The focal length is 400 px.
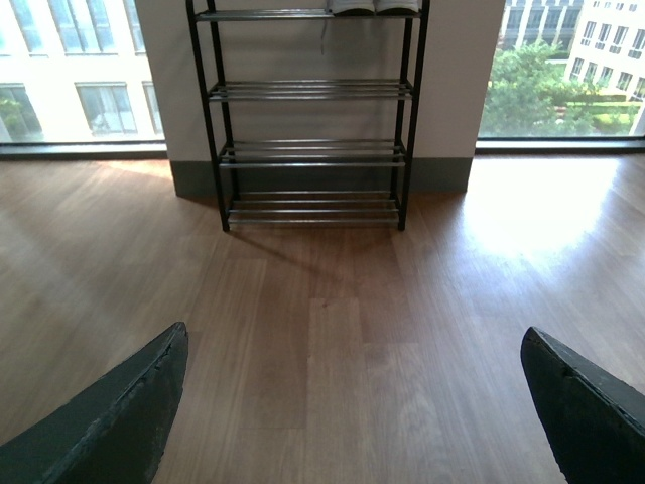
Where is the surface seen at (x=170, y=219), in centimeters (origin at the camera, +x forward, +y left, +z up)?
(119.0, 45.1, 8.2)

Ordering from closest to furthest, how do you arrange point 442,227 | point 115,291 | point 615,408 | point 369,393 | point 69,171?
point 615,408 < point 369,393 < point 115,291 < point 442,227 < point 69,171

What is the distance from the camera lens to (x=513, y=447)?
605 mm

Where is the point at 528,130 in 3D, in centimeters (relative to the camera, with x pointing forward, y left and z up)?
(154.9, -80.0, 45.2)

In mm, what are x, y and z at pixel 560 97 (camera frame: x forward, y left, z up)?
(1484, -888, 558)

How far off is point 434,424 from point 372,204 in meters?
0.768

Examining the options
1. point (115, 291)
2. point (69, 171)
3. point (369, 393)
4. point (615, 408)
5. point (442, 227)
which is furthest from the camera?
point (69, 171)

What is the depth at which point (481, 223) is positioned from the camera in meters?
1.177

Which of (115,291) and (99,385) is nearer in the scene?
(99,385)

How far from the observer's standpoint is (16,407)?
2.177 feet

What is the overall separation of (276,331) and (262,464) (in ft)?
0.888

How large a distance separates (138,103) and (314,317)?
1.121m

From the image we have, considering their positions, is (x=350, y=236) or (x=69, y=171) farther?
(x=69, y=171)

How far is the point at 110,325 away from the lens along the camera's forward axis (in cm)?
82.5

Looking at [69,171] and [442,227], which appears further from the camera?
[69,171]

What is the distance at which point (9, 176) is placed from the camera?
144.3 centimetres

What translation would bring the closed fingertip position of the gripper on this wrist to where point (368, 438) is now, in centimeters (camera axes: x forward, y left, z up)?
(52.2, -6.3, -27.6)

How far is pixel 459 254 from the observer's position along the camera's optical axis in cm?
104.1

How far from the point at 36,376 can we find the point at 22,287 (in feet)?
1.011

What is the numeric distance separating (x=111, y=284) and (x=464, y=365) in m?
0.790

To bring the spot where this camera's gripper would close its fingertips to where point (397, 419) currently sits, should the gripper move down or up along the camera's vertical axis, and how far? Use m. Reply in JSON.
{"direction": "down", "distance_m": 0.258}

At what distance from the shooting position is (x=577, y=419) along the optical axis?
0.260 ft

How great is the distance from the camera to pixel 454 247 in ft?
3.507

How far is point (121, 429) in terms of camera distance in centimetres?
7.0

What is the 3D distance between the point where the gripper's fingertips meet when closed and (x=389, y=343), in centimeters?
71.3

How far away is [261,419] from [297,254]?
468 mm

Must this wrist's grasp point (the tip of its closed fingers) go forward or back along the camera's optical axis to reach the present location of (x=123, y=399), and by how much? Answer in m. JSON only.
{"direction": "back", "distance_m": 0.029}
